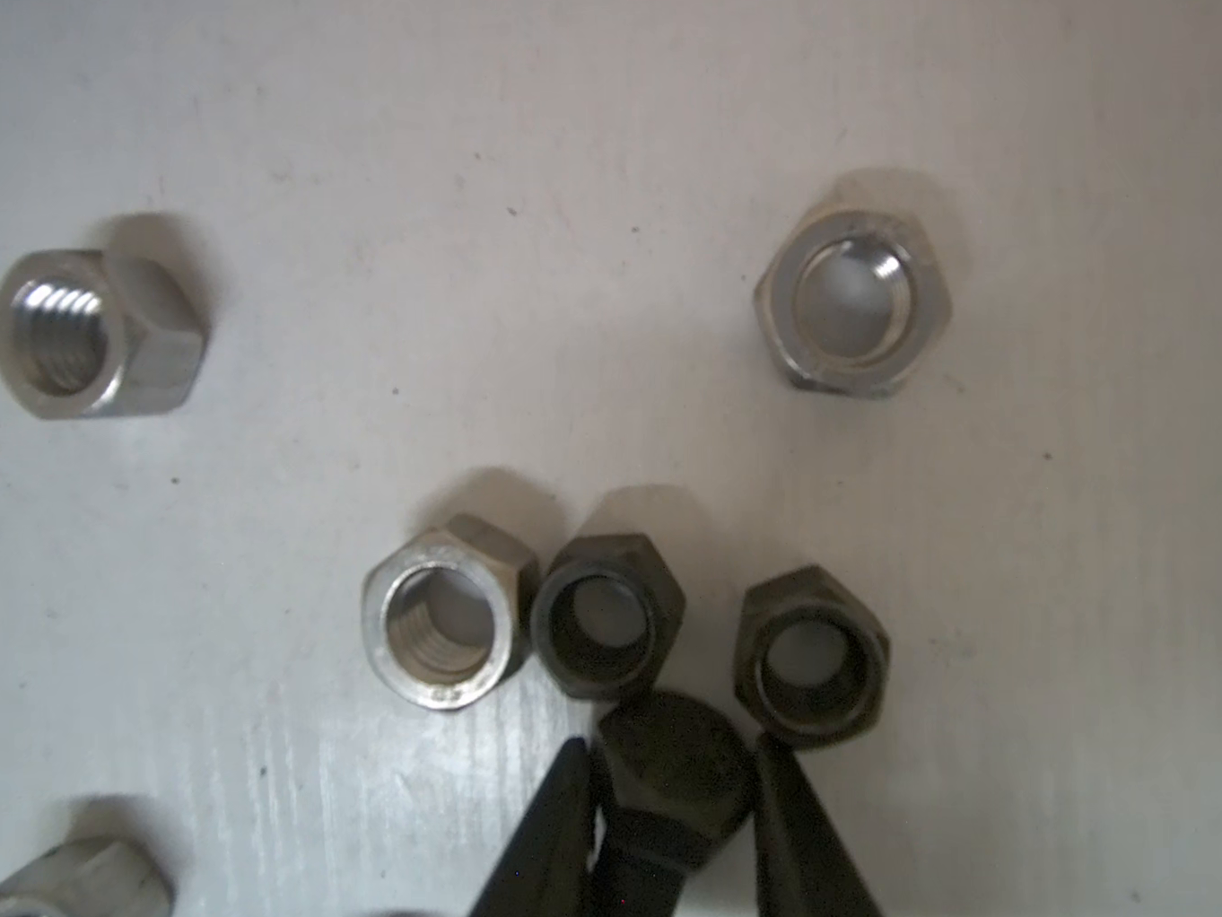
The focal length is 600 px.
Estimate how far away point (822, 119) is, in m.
0.095
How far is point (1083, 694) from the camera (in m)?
0.097
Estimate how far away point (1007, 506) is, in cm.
9.7
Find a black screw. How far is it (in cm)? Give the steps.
Position in the image: (675, 795)
Edge pixels: (606, 827), (739, 829)
Apparent size = √((739 - 606)² + (829 - 827)²) = 133 px
Physical size ≈ 1.8 cm
Distance = focal length × physical size / apparent size = 600 × 1.8 / 133 = 8.1 cm
